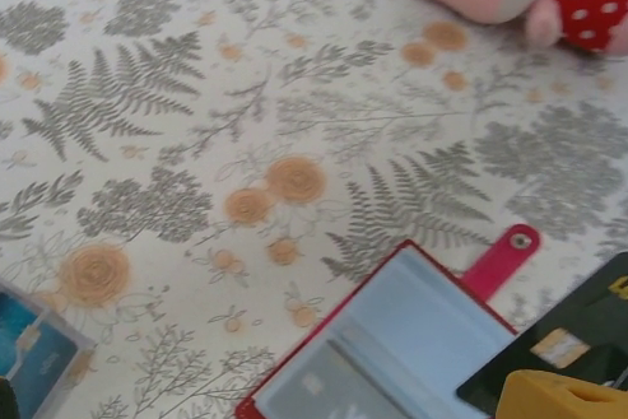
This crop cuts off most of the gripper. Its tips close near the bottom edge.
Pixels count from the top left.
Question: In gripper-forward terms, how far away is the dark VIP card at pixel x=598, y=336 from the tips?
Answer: Approximately 0.025 metres.

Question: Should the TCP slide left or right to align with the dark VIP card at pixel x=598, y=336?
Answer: The answer is right.

